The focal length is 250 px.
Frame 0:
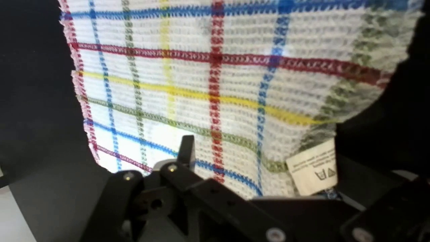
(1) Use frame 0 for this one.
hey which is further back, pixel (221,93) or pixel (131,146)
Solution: pixel (131,146)
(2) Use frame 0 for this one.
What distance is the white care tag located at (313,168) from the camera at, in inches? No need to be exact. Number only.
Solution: 5
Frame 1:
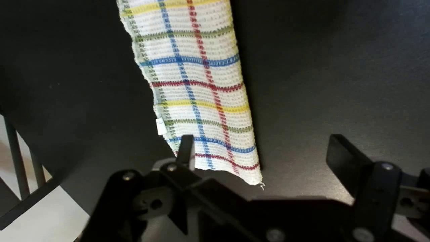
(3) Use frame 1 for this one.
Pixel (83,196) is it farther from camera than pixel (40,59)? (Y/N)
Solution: Y.
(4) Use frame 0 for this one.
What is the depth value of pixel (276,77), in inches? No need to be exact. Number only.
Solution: 6
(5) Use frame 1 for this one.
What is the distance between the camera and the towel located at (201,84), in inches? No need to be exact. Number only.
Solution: 11
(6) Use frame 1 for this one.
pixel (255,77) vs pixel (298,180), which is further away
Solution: pixel (298,180)
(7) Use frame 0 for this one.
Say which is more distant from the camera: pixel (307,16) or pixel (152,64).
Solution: pixel (152,64)
